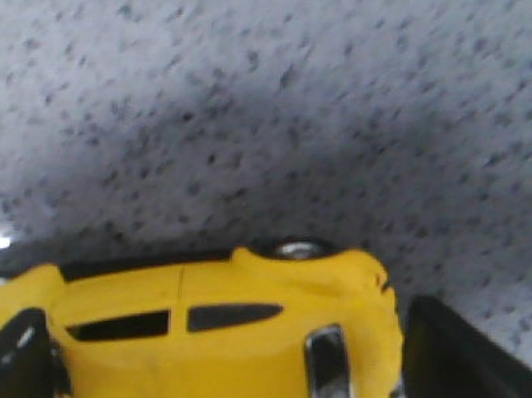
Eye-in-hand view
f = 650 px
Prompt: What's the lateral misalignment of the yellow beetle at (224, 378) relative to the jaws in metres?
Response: That's 0.003 m to the left.

